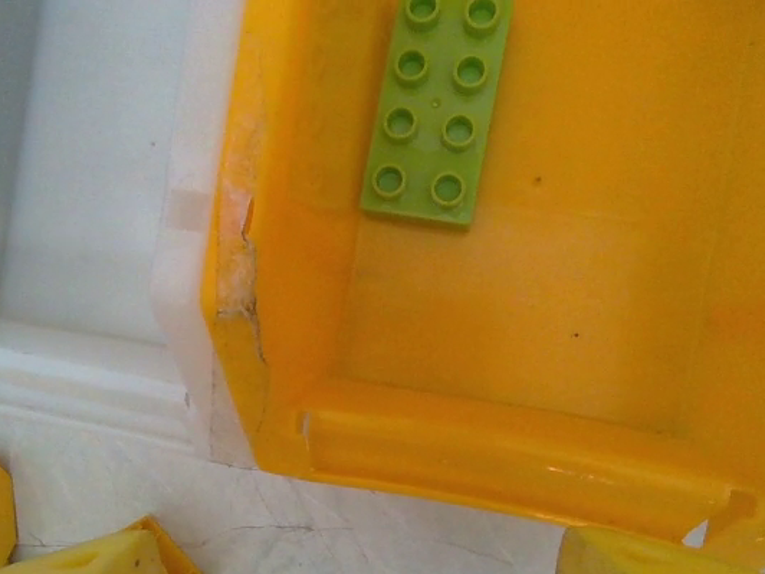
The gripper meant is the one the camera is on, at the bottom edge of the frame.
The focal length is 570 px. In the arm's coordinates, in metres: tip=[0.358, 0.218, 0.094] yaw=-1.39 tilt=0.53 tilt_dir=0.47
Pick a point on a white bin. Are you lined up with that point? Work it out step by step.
White bin: at (84, 187)
Going straight down, the gripper lands at: (386, 499)
Error right in the picture ~ -0.104 m
Error up in the picture ~ 0.093 m
Picture right, in the arm's axes = (cos(yaw), sin(yaw)) = (cos(-1.39), sin(-1.39)) = (0.180, -0.984)
Picture up, in the arm's axes = (-sin(yaw), cos(yaw)) = (0.984, 0.180)
Move = error right * picture right + error up * picture up = -0.104 * (0.180, -0.984) + 0.093 * (0.984, 0.180) = (0.073, 0.119) m
Target = tip + move = (0.358, 0.218) + (0.073, 0.119) = (0.431, 0.337) m
Length of the move = sqrt(0.073**2 + 0.119**2) = 0.140 m
Lined up (within 0.02 m)? 0.140 >= 0.02, so no
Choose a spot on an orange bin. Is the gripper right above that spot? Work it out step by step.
Orange bin: at (499, 330)
Going straight down, the gripper lands at: (386, 499)
Error right in the picture ~ 0.030 m
Error up in the picture ~ 0.041 m
Picture right, in the arm's axes = (cos(yaw), sin(yaw)) = (cos(-1.39), sin(-1.39)) = (0.180, -0.984)
Picture up, in the arm's axes = (-sin(yaw), cos(yaw)) = (0.984, 0.180)
Move = error right * picture right + error up * picture up = 0.030 * (0.180, -0.984) + 0.041 * (0.984, 0.180) = (0.046, -0.022) m
Target = tip + move = (0.358, 0.218) + (0.046, -0.022) = (0.404, 0.196) m
Length of the move = sqrt(0.046**2 + (-0.022)**2) = 0.051 m
Lined up (within 0.02 m)? 0.051 >= 0.02, so no
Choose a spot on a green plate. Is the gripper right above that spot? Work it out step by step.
Green plate: at (440, 107)
Going straight down, the gripper lands at: (386, 499)
Error right in the picture ~ 0.015 m
Error up in the picture ~ 0.102 m
Picture right, in the arm's axes = (cos(yaw), sin(yaw)) = (cos(-1.39), sin(-1.39)) = (0.180, -0.984)
Picture up, in the arm's axes = (-sin(yaw), cos(yaw)) = (0.984, 0.180)
Move = error right * picture right + error up * picture up = 0.015 * (0.180, -0.984) + 0.102 * (0.984, 0.180) = (0.103, 0.004) m
Target = tip + move = (0.358, 0.218) + (0.103, 0.004) = (0.461, 0.222) m
Length of the move = sqrt(0.103**2 + 0.004**2) = 0.103 m
Lined up (within 0.02 m)? 0.103 >= 0.02, so no
